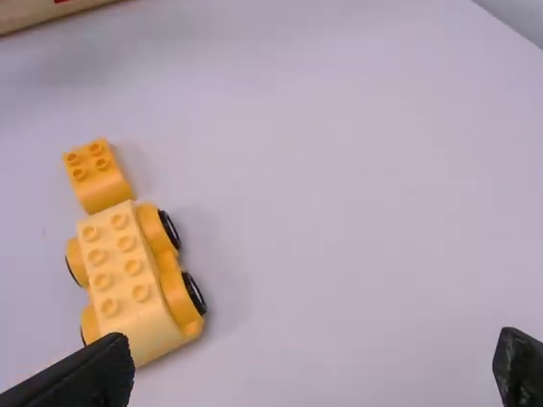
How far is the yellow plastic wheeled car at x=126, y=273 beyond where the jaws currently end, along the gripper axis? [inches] 3.7 in
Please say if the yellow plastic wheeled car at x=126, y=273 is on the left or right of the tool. left
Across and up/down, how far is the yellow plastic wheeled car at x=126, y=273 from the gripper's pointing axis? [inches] left 3.8 in; down 1.6 in
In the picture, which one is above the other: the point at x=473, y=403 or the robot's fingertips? the robot's fingertips
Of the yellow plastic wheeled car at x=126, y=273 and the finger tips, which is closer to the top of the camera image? the yellow plastic wheeled car at x=126, y=273
